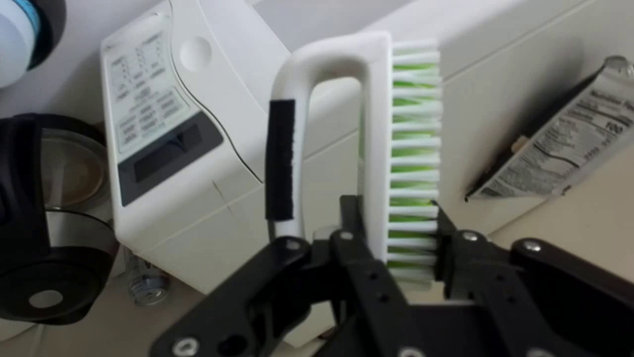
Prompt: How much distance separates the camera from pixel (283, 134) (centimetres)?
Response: 13.9 centimetres

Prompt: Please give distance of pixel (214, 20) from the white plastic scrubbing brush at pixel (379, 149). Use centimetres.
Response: 28.6 centimetres

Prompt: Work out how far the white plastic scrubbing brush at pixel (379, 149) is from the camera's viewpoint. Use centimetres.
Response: 13.6 centimetres

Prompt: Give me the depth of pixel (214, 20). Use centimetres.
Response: 35.1 centimetres

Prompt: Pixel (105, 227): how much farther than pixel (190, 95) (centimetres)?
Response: 12.6 centimetres

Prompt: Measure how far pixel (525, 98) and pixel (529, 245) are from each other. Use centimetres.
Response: 26.4 centimetres

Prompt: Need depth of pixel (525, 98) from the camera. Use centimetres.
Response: 33.4 centimetres

